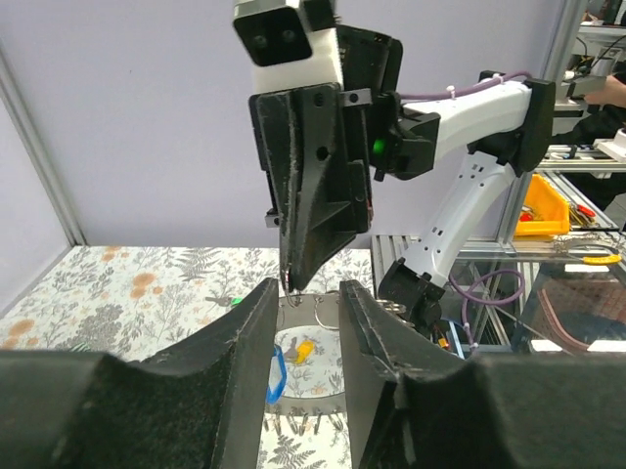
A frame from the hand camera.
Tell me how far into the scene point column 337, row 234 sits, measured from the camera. approximately 25.6 cm
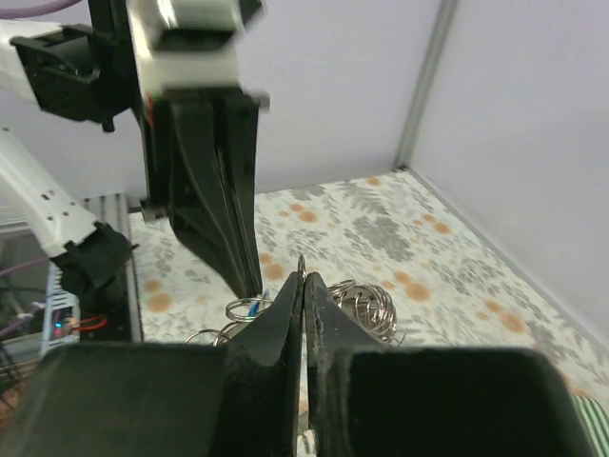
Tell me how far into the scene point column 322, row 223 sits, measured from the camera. approximately 80.7 cm
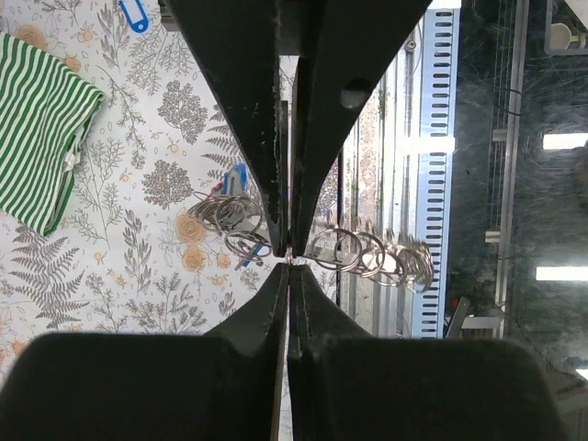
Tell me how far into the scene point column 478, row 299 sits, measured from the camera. approximately 44.1 cm
